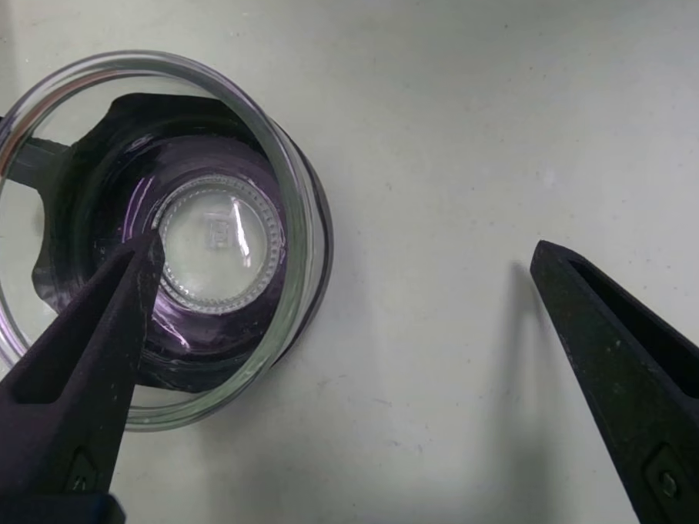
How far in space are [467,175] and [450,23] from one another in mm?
45

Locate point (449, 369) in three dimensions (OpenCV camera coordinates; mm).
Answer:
(27, 30, 139)

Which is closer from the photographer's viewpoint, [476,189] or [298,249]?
[298,249]

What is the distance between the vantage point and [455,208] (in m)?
0.142

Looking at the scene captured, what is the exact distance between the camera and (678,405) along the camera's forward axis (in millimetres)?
77

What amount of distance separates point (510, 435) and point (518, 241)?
0.053m

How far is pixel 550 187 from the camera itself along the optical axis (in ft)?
0.458

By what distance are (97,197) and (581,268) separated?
123mm

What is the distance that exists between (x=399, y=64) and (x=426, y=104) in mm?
14

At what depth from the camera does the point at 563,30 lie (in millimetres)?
142

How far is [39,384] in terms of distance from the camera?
75mm

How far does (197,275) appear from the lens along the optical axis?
0.482 ft

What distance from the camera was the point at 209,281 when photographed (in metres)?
0.147

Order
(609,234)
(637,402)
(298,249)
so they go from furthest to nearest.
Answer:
(609,234), (298,249), (637,402)

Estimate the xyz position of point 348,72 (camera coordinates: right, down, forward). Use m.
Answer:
(-0.001, -0.056, 0.147)

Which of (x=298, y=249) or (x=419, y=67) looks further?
(x=419, y=67)

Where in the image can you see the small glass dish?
[222,235]

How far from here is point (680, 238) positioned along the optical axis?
0.136m
